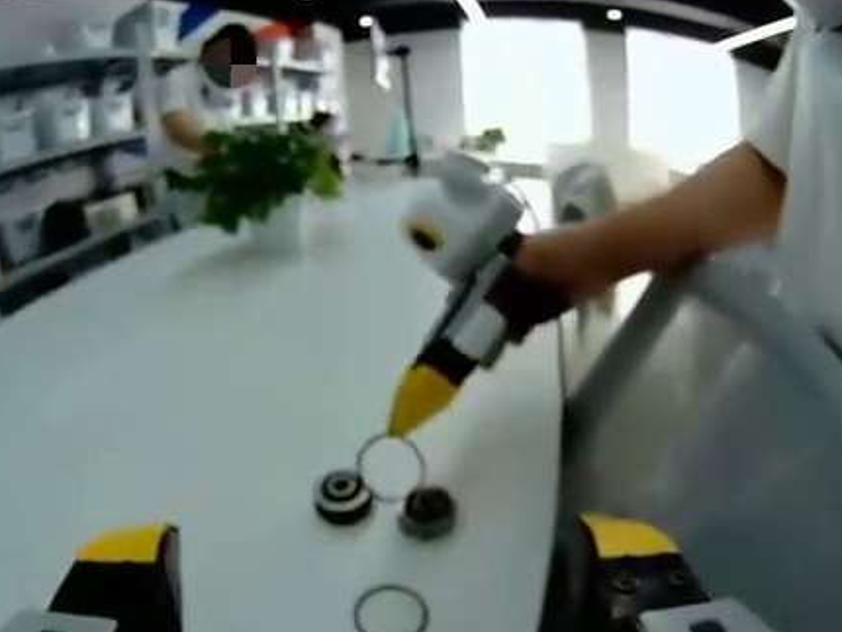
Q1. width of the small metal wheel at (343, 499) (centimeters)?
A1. 3.8 cm

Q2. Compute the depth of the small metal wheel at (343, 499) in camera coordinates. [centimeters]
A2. 27.9 cm

